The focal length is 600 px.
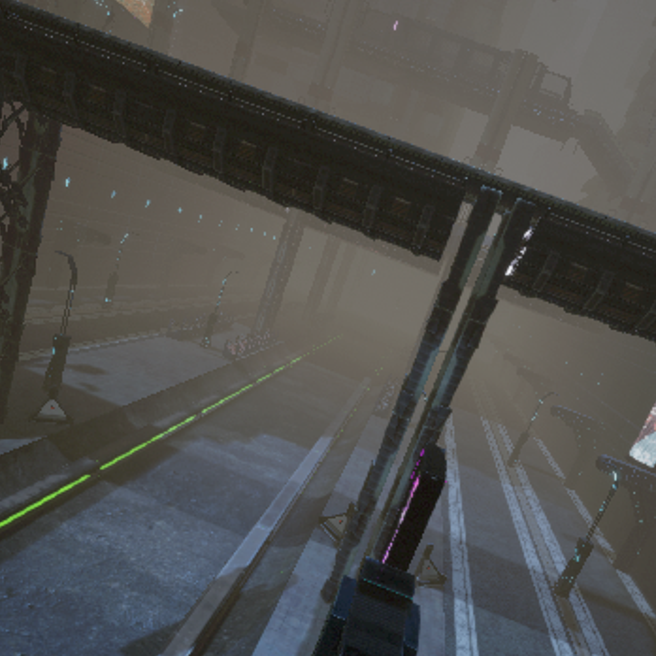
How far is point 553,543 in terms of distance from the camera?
27.7 metres

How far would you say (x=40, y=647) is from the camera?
13.0 m

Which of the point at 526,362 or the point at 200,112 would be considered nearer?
the point at 200,112

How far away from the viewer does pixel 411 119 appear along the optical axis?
75585mm

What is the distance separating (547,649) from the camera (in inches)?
707

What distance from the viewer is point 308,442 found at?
111 feet

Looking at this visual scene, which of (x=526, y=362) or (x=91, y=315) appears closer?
(x=91, y=315)

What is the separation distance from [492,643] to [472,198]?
13.5 m

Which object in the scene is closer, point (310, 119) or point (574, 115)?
point (310, 119)

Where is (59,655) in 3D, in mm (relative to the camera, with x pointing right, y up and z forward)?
(-6206, -7557, 12981)

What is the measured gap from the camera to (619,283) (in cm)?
1440

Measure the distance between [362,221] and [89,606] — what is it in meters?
12.1

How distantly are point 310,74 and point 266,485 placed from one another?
6321cm

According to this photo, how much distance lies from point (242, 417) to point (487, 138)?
3790 cm

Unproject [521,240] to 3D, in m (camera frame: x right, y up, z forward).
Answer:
(4.74, 2.01, 15.20)

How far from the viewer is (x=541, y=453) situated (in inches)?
1851

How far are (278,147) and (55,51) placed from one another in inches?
228

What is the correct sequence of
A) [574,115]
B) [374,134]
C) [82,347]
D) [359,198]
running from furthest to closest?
1. [574,115]
2. [82,347]
3. [359,198]
4. [374,134]

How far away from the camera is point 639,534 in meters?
27.0

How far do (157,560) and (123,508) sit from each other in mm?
3167

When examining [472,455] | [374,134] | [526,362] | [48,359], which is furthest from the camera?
[526,362]

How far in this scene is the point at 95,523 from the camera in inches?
741

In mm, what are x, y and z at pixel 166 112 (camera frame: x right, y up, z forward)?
(-3863, 5025, 15921)
